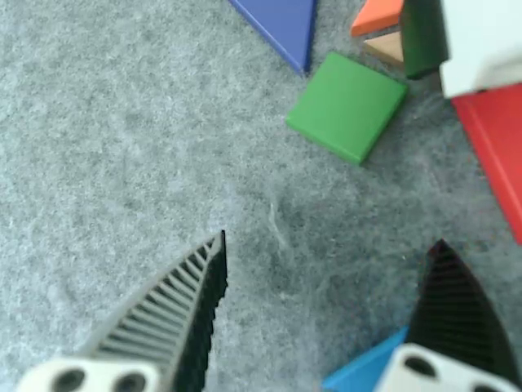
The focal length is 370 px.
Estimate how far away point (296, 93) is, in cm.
16.0
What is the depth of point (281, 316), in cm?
14.5
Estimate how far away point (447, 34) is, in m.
0.099
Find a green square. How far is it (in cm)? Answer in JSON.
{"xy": [347, 105], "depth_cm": 14.4}
